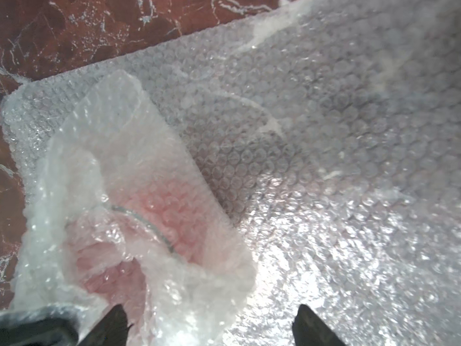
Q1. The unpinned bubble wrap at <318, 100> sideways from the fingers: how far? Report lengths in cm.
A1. right 7.7

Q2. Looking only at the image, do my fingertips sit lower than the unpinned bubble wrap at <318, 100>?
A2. yes

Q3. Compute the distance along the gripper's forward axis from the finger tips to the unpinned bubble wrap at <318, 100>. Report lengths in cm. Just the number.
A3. 10.7

